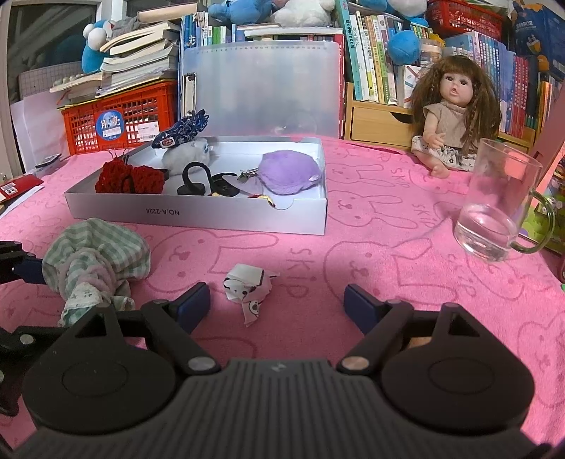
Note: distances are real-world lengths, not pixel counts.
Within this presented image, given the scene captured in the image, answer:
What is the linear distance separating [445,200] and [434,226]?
8.2 centimetres

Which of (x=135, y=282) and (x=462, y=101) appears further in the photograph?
(x=462, y=101)

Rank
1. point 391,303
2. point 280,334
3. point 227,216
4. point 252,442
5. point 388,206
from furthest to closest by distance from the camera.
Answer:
point 388,206 > point 227,216 > point 280,334 > point 391,303 > point 252,442

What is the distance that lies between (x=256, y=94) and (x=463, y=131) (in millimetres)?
408

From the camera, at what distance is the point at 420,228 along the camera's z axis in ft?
0.781

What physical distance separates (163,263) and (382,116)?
481 millimetres

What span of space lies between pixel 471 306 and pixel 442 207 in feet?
0.550

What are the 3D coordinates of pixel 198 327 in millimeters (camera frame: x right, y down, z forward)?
(-48, 61, 143)

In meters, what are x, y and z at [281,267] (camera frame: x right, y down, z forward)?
(0.002, 0.032, 0.192)

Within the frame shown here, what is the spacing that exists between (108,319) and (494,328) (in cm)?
22.0

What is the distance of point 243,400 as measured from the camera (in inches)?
1.72

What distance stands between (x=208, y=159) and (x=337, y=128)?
261mm

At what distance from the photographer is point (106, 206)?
23.3cm

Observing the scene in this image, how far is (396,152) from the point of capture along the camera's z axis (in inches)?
18.05

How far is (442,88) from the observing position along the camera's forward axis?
0.363 metres

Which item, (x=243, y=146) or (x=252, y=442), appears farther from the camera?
(x=243, y=146)

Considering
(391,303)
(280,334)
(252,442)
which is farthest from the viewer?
(280,334)

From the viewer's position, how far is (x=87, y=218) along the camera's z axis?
9.76 inches

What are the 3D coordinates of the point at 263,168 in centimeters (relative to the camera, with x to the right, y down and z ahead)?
(-1.6, -6.0, 27.8)

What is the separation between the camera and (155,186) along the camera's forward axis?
0.267 metres

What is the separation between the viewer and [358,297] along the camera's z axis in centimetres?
11.7

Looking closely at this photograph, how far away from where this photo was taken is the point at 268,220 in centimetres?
22.0

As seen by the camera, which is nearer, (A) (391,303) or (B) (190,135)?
(A) (391,303)
